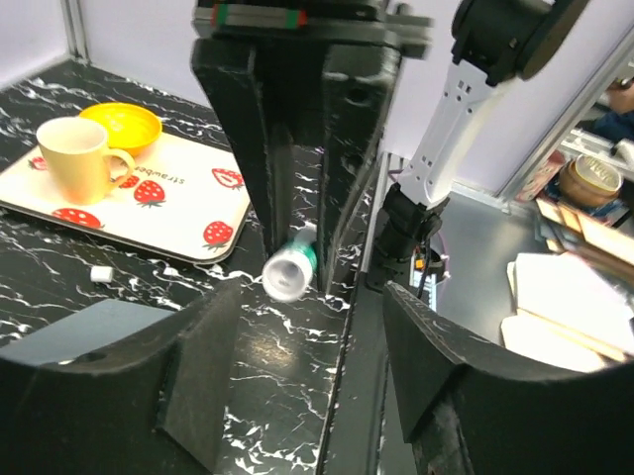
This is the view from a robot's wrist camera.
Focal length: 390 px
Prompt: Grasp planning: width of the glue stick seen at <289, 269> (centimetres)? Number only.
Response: 2

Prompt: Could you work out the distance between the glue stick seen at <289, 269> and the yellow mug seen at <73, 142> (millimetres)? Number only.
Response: 521

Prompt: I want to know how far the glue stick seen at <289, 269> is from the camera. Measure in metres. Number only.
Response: 0.16

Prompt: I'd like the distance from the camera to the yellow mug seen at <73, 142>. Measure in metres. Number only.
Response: 0.54

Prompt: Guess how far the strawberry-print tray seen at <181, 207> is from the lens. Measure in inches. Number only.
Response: 24

